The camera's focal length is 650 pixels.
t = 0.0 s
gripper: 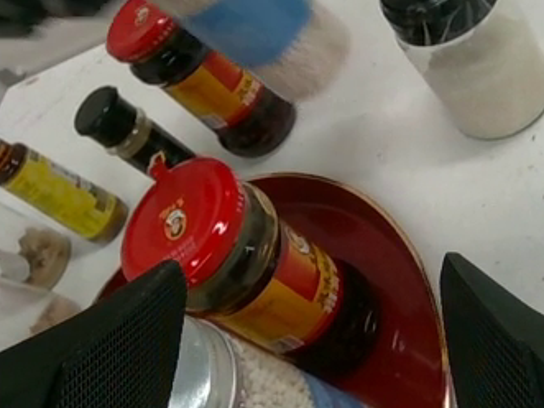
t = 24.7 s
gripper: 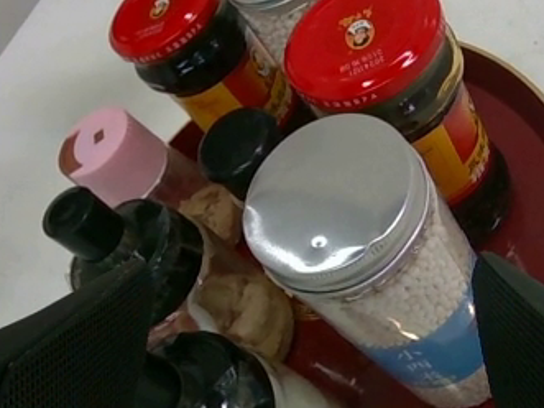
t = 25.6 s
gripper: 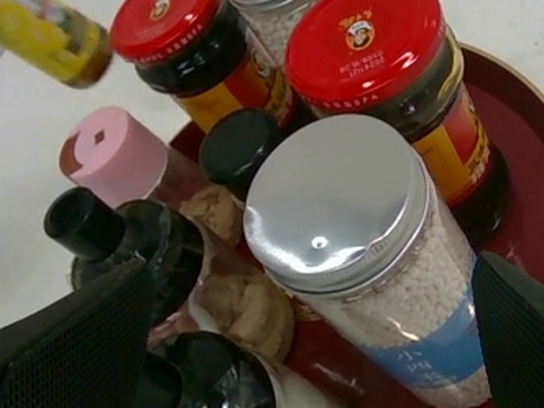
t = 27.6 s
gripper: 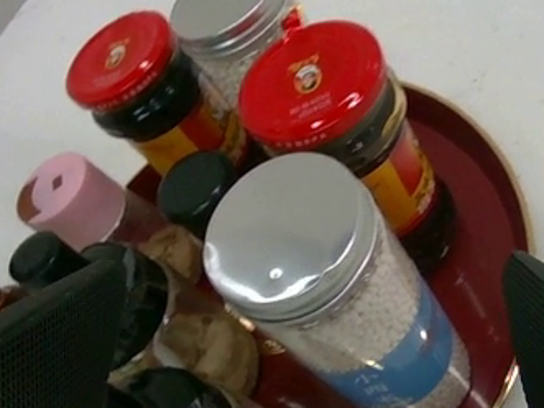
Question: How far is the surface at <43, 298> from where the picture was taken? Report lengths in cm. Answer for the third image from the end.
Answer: 48.3

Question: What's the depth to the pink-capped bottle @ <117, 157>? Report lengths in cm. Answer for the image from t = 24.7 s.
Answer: 33.7

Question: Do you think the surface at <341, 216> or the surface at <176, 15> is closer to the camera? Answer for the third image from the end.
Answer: surface at <341, 216>

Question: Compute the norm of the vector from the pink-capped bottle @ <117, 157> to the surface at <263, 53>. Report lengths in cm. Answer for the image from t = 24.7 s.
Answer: 9.7

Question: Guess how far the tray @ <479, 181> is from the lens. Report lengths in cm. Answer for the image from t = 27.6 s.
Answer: 35.7

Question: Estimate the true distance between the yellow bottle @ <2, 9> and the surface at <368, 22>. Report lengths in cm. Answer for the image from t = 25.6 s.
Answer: 20.3

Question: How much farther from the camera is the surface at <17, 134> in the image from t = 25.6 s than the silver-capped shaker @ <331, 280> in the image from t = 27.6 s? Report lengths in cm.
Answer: 43.3

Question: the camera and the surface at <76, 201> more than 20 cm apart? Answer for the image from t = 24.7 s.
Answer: Yes

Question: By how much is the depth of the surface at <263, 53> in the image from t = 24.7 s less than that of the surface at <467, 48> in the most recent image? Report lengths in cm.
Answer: 6.3

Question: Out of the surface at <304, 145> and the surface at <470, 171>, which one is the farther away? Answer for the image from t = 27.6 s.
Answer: surface at <470, 171>

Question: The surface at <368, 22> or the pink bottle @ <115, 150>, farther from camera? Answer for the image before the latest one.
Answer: pink bottle @ <115, 150>

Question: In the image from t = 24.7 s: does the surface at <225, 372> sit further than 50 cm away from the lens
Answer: No

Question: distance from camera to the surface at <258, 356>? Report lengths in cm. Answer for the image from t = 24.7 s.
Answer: 25.0

